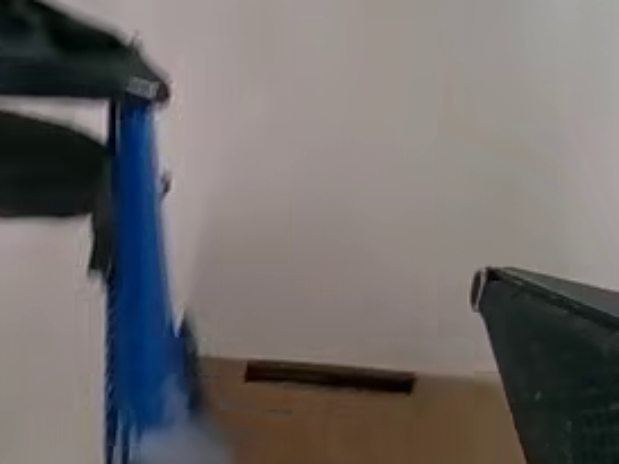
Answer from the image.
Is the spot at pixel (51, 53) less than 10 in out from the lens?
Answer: yes
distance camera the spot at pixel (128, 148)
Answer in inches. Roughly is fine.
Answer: around 6 in
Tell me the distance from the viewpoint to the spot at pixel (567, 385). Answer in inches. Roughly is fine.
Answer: around 4 in
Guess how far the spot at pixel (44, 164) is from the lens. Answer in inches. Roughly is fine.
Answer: around 7 in
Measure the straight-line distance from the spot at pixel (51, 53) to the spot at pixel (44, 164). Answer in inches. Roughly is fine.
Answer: around 1 in
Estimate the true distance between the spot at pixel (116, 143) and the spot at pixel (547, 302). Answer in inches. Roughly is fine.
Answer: around 4 in
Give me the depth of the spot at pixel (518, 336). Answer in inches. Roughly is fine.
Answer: around 4 in
